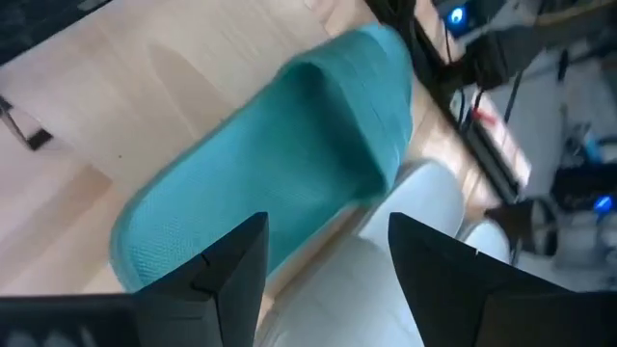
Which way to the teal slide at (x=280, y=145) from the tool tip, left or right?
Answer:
left
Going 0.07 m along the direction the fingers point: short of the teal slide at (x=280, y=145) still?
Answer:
yes
